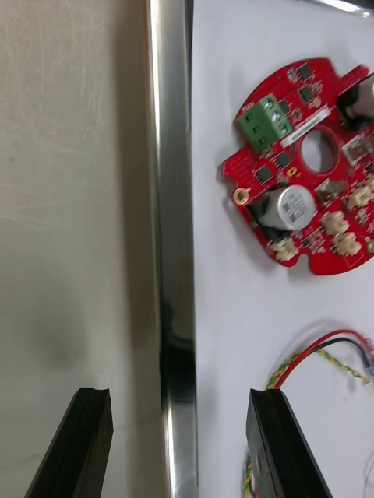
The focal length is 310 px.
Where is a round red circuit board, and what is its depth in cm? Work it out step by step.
Pixel: (300, 170)
Endpoints: (297, 61), (297, 261)
Size in the image = 261 - 61 = 200 px
True size: about 8.6 cm
Depth = focal length * true size / size in the image = 310 * 8.6 / 200 = 13.3 cm
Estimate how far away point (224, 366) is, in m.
0.142
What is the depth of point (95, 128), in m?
0.107
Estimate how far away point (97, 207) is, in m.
0.111
